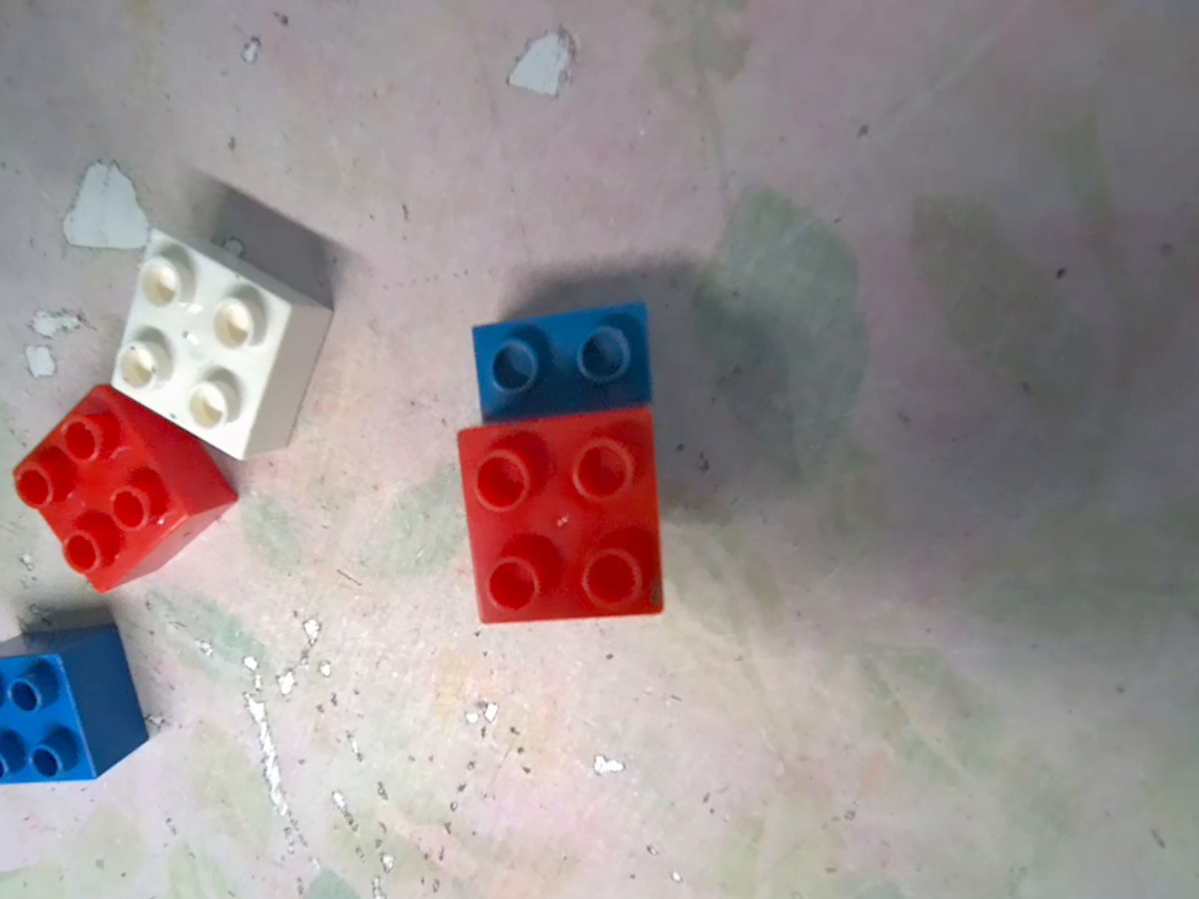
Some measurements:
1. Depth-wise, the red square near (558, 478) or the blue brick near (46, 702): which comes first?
The nearer one is the red square.
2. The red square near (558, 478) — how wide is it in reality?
31 mm or so.
